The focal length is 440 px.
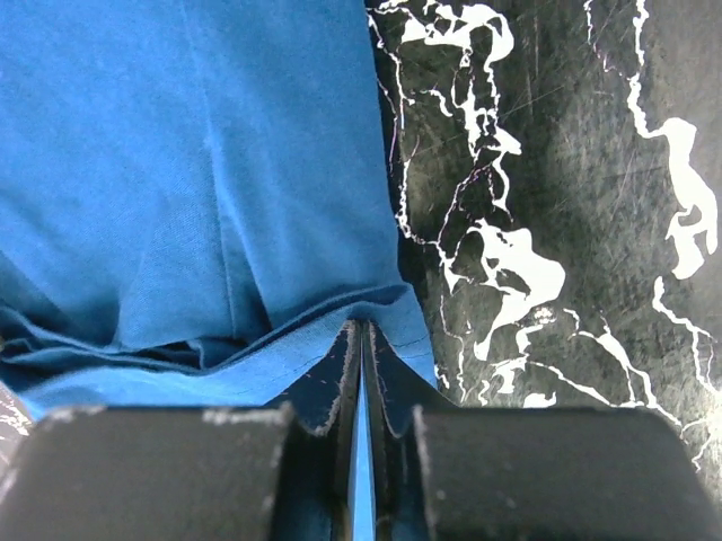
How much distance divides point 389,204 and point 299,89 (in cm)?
4.5

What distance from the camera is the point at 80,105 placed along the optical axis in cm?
14.9

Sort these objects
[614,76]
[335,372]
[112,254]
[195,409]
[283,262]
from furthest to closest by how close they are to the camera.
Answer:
[112,254] → [283,262] → [614,76] → [335,372] → [195,409]

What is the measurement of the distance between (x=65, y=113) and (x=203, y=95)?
0.185ft

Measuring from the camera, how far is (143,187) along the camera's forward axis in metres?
0.158

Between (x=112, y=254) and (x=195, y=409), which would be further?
(x=112, y=254)

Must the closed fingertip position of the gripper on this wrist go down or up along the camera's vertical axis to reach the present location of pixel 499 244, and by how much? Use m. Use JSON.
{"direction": "up", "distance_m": 0.030}

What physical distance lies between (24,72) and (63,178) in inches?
1.43

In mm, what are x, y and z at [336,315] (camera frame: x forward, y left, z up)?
(147, 10, -13)

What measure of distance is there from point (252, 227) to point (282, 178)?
20 mm

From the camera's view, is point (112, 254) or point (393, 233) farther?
point (112, 254)

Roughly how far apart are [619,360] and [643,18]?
11.3cm

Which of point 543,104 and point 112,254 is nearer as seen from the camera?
point 543,104

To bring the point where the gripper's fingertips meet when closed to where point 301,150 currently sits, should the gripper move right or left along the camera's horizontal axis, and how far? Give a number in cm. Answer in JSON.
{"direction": "left", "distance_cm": 1.8}

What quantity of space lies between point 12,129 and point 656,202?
0.222 metres

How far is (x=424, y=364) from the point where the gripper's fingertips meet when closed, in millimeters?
40

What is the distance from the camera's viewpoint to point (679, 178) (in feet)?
0.432

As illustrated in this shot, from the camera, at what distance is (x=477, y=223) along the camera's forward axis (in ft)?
0.495

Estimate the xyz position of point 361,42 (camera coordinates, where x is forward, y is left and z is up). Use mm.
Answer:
(127, 1, 67)

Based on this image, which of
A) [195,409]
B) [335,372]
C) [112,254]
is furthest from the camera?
[112,254]

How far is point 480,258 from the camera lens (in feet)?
0.515

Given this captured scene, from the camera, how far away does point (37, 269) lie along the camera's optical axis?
18.7cm

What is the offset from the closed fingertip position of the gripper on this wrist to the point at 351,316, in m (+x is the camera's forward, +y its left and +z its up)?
(-0.001, 0.003, 0.006)

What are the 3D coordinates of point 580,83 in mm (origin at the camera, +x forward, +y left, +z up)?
(126, -62, 55)

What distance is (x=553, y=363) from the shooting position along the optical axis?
0.171 metres

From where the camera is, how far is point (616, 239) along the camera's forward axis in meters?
0.144

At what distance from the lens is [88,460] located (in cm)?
3.2
